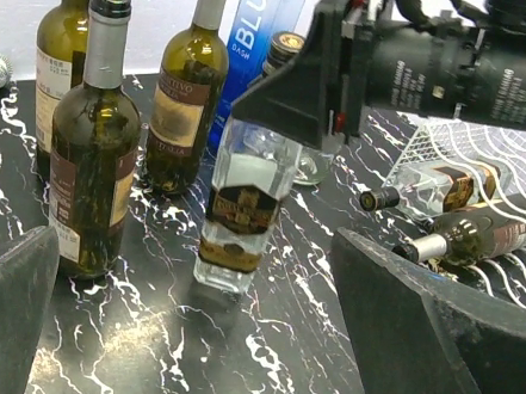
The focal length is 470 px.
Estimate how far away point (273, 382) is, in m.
0.454
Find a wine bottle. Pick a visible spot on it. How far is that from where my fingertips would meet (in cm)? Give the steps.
Where the fingertips would meet: pixel (194, 240), depth ≈ 14.9 cm
Wine bottle: pixel (466, 235), depth ≈ 58.6 cm
Forward = object depth − fingertip depth = 58.6 − 14.9 = 43.7 cm
Right of the fingertips ≈ 33.9 cm
Down from the fingertips ≈ 4.8 cm
Distance = √(forward² + right² + down²) = √(43.7² + 33.9² + 4.8²) = 55.5 cm
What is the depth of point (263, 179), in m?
0.382
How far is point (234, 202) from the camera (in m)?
0.403
